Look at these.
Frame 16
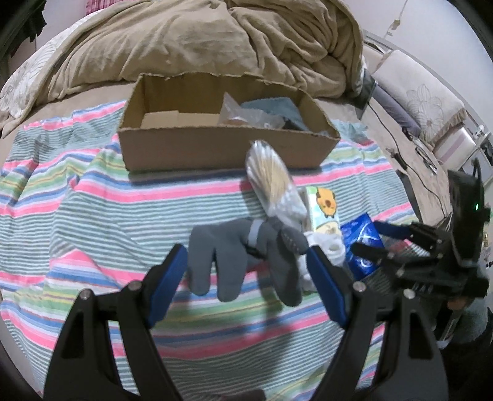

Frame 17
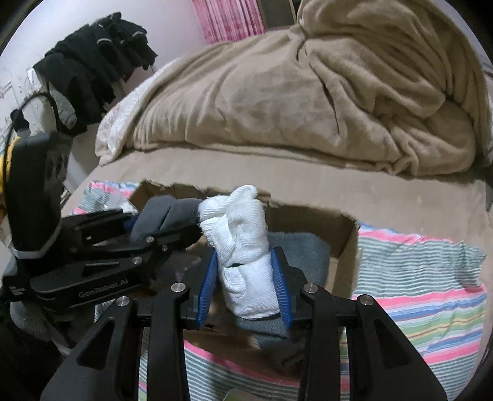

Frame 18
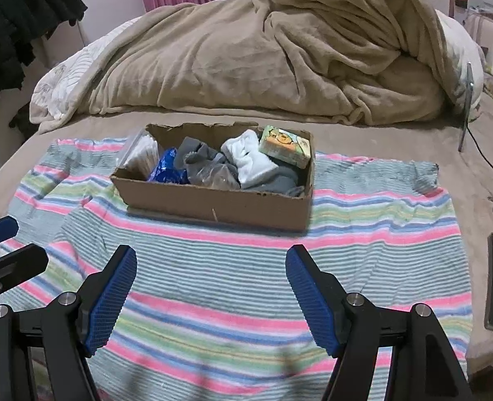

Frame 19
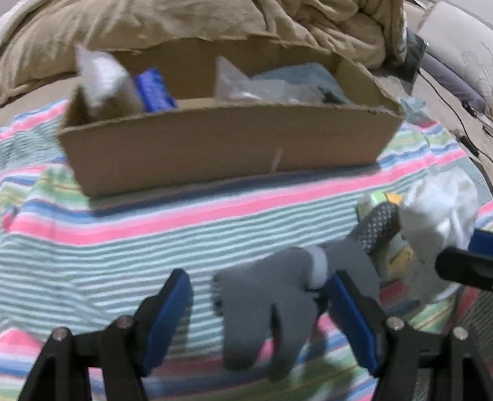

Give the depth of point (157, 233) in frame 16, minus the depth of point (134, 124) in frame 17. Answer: -32.8 centimetres
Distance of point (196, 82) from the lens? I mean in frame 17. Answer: 40.1 centimetres
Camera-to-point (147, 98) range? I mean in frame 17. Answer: 47.6 centimetres
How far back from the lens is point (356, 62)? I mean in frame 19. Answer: 45.6 centimetres
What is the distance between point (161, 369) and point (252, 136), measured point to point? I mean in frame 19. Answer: 14.9 centimetres
